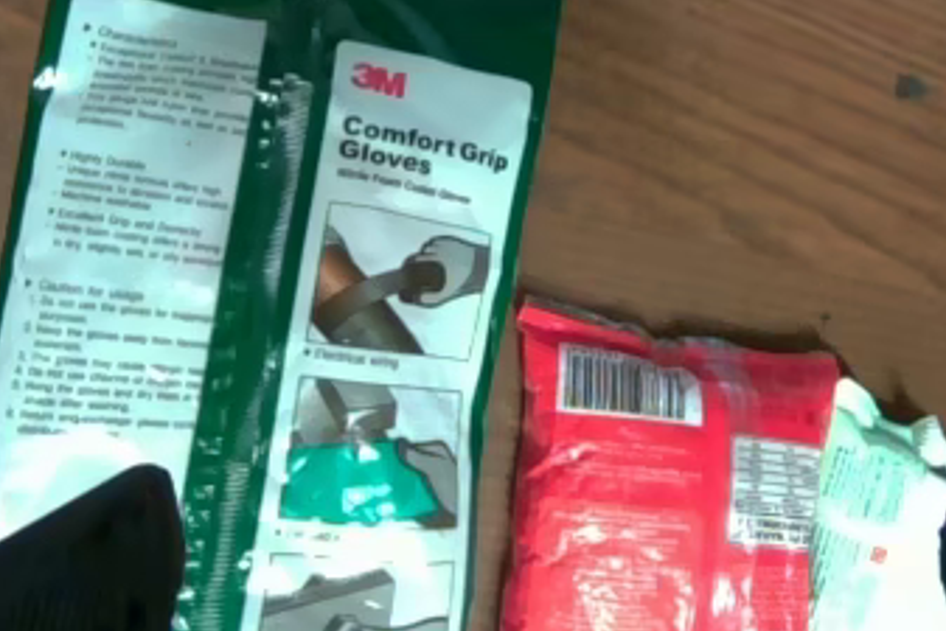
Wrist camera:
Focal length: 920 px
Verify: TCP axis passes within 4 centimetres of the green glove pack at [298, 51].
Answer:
No.
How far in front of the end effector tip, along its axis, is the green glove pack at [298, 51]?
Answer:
17.5 centimetres.
